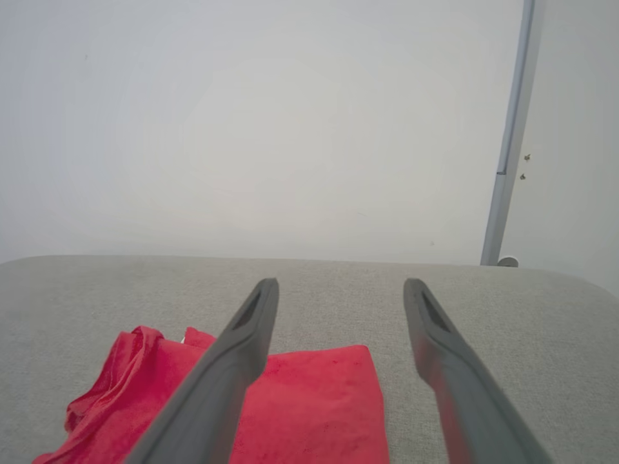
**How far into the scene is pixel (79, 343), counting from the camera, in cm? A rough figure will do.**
around 37 centimetres

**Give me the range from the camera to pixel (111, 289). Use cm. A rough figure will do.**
around 48 centimetres

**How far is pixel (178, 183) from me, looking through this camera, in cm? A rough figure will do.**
around 69 centimetres

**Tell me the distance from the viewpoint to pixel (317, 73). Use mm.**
around 556 millimetres

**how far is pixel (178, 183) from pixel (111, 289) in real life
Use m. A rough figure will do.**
around 0.28 metres

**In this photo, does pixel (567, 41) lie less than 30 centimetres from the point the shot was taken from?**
no

